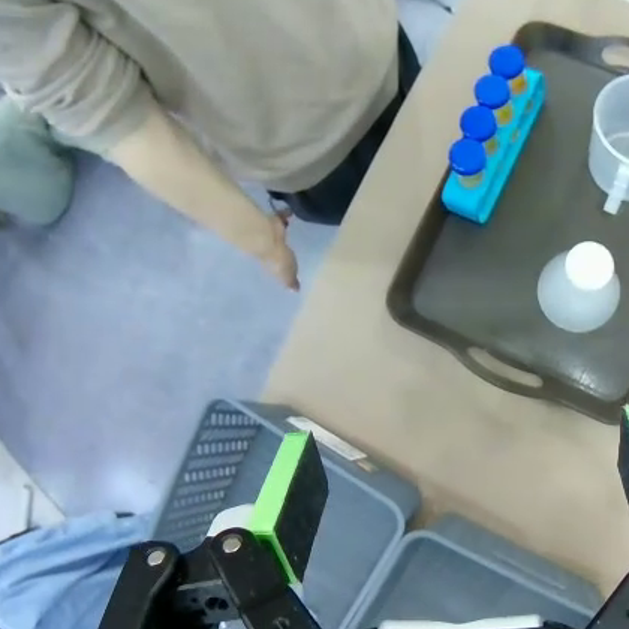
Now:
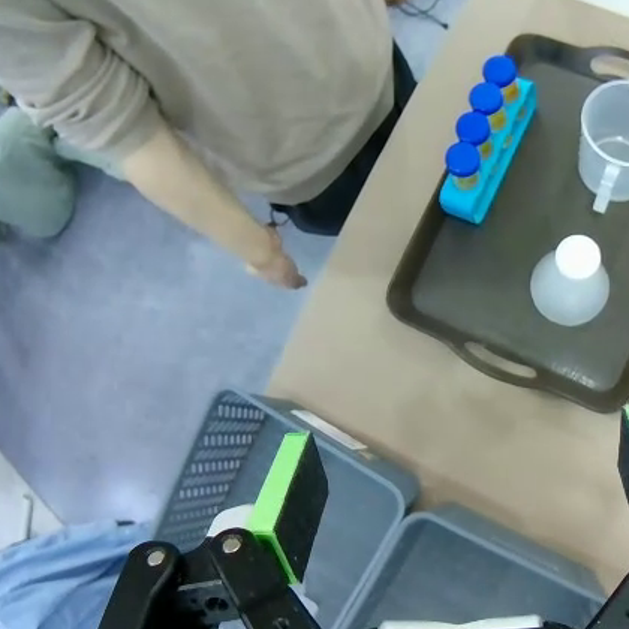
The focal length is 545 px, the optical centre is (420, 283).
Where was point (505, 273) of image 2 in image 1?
[511, 275]
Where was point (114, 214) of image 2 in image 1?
[112, 202]
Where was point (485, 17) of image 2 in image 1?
[492, 3]
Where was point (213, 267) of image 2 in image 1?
[212, 255]
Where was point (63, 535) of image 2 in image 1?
[62, 528]
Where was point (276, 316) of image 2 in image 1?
[276, 306]
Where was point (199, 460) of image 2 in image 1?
[193, 469]
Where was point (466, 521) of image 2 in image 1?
[468, 537]
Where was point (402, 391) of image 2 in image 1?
[402, 398]
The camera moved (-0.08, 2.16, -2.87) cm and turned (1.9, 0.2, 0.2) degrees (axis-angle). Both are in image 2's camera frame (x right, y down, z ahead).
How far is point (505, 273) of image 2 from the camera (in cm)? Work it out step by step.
Match in image 1: (511, 275)
Lens distortion: small
Without the rotation = (511, 275) rotated by (-1.9, -0.2, -0.2) degrees = (509, 293)
Shift in y = 293 - 273 = 20 px
Pixels from centre = 293 - 283 = 10 px
Depth = (focal length · move down - pixels from centre · move ahead) / shift = (545 · 2.16 - 10 · (-2.87)) / 20 = (1177.2 - (-28.7)) / 20 = 1205.9 / 20 = 60.3 cm
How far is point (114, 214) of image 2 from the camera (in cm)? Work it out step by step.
Match in image 1: (112, 202)
Lens distortion: too large to triangulate
Depth by eye ≈ 193.0 cm
